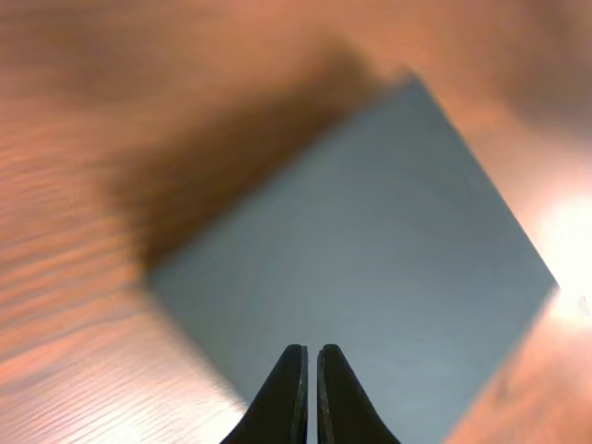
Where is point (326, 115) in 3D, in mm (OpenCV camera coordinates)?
(24, -83, 312)

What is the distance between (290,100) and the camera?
30.3 centimetres

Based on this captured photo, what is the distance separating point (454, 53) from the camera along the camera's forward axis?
363 millimetres

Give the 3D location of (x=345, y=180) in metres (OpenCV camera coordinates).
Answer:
(0.027, -0.023, 0.219)

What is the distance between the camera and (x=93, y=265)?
9.85 inches

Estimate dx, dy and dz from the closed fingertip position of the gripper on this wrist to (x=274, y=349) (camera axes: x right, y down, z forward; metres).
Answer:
(-0.013, 0.029, 0.103)

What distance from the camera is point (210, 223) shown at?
0.907 ft

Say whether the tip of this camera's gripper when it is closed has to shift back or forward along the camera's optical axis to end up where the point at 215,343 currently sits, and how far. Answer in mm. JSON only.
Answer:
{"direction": "forward", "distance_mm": 95}

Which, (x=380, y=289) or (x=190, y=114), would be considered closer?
(x=380, y=289)

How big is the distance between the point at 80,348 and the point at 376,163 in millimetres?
209

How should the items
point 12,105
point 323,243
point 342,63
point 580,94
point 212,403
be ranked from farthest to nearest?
point 580,94 → point 342,63 → point 212,403 → point 12,105 → point 323,243

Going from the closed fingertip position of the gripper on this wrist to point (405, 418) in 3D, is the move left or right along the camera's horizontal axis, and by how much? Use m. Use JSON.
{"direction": "right", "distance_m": 0.059}

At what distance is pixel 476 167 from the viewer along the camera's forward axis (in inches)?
9.91

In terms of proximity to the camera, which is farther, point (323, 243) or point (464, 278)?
point (464, 278)

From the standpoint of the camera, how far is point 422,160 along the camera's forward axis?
237 millimetres

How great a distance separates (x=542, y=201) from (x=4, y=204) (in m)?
0.45

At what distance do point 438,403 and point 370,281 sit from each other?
0.09 meters

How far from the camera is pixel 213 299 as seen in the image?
19.0 cm

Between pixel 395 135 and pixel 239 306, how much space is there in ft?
0.43

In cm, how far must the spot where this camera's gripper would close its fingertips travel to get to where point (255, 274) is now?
10.6

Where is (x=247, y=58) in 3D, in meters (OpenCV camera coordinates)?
(-0.035, -0.119, 0.292)

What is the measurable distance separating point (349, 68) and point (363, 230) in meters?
0.16

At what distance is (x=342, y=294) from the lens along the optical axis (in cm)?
21.3

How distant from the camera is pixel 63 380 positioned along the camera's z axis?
241 mm

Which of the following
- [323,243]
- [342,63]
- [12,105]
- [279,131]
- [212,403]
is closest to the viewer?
[323,243]

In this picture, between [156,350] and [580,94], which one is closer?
[156,350]

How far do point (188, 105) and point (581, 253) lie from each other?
41.6 cm
